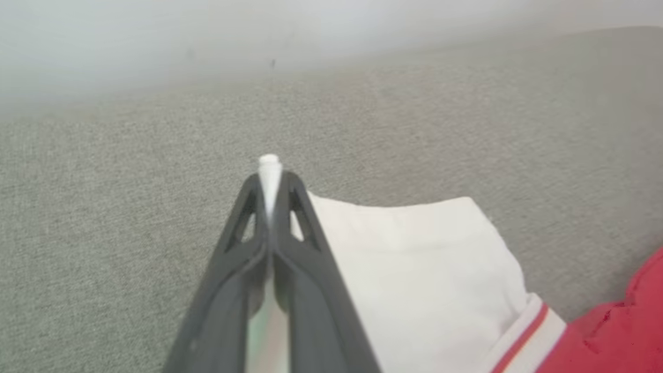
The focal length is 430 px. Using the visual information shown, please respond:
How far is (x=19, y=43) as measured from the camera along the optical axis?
0.293m

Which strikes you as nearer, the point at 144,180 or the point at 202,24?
the point at 144,180

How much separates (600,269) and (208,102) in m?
0.260

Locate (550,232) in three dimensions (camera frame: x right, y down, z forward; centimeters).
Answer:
(13.1, 2.8, 28.1)

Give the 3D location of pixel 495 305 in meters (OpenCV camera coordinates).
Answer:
(0.080, 0.059, 0.226)

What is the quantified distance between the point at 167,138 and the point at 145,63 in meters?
0.157

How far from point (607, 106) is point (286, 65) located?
0.280 m

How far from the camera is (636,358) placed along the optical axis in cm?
22.5

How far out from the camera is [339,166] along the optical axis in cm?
27.1

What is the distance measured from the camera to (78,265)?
171 millimetres

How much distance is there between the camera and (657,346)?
0.233m

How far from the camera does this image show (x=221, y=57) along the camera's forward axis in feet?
1.312

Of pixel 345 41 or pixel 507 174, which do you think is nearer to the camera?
pixel 507 174

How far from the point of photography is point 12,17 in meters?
0.278

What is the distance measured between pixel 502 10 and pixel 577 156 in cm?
30.2

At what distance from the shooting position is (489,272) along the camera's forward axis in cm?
23.7

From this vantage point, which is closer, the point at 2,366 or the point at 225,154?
the point at 2,366
